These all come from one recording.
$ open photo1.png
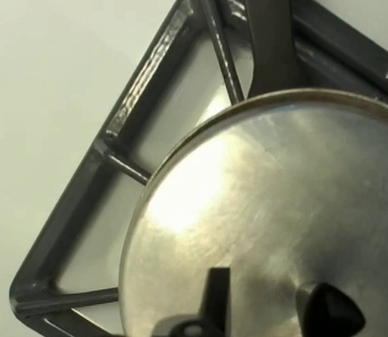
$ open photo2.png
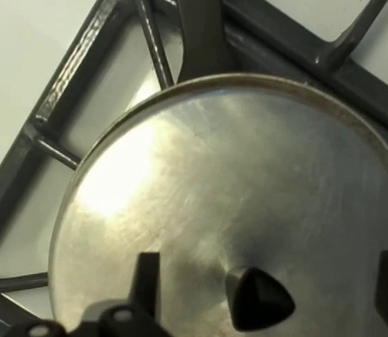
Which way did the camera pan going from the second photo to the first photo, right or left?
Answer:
left
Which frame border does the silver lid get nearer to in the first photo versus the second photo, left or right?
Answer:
right
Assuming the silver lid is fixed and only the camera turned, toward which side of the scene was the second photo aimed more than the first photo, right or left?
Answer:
right
